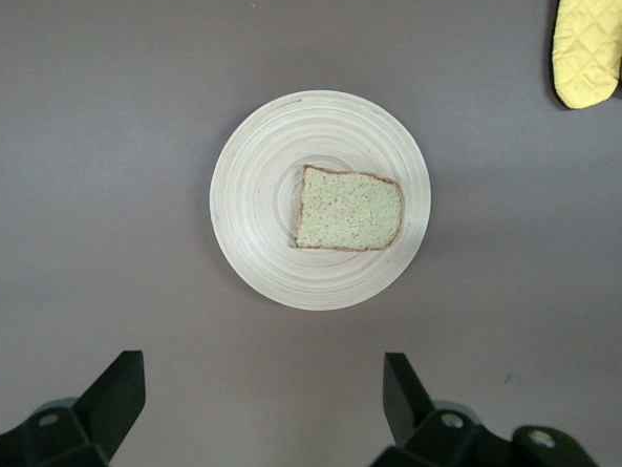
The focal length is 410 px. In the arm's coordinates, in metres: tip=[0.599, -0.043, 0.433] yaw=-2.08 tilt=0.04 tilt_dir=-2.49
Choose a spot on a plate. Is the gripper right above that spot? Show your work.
Plate: at (329, 129)
Going straight down, the gripper lands at: (273, 236)
Gap right in the picture ~ 0.081 m
Gap up in the picture ~ 0.147 m
Picture right, in the arm's axes = (cos(yaw), sin(yaw)) = (cos(-2.08), sin(-2.08)) = (-0.487, -0.873)
Picture up, in the arm's axes = (-sin(yaw), cos(yaw)) = (0.873, -0.487)
Move = gap right * picture right + gap up * picture up = 0.081 * (-0.487, -0.873) + 0.147 * (0.873, -0.487) = (0.089, -0.142) m
Goal = tip + move = (0.599, -0.043) + (0.089, -0.142) = (0.688, -0.185) m
Distance to move = sqrt(0.089**2 + (-0.142)**2) = 0.168 m
Lined up (within 0.02 m)? 0.168 >= 0.02, so no
